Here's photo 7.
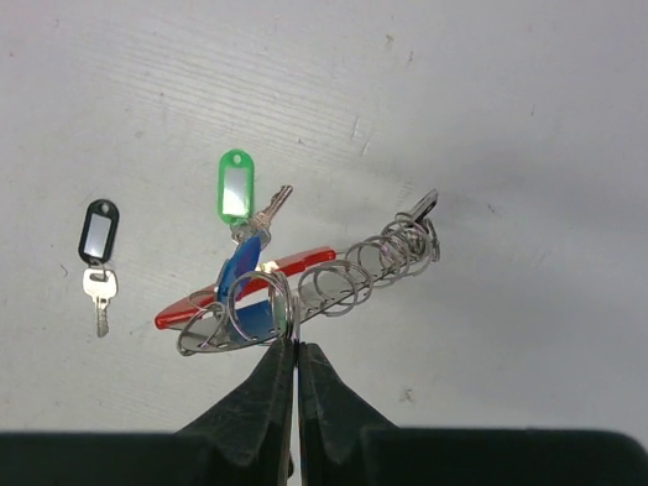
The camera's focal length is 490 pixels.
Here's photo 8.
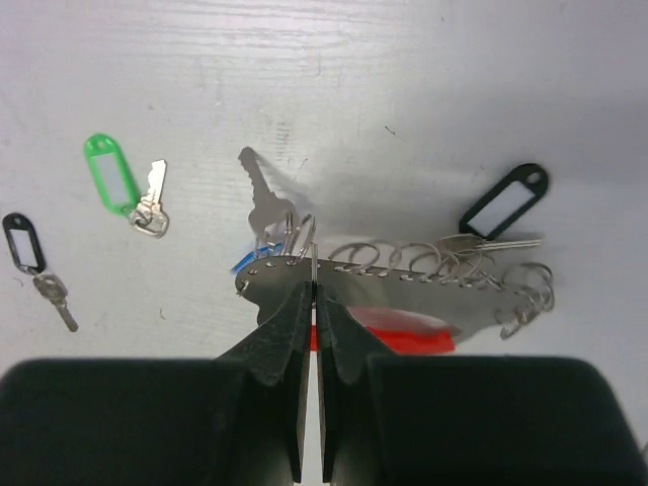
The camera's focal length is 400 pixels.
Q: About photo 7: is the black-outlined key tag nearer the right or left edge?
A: Left.
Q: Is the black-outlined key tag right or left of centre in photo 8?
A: Right.
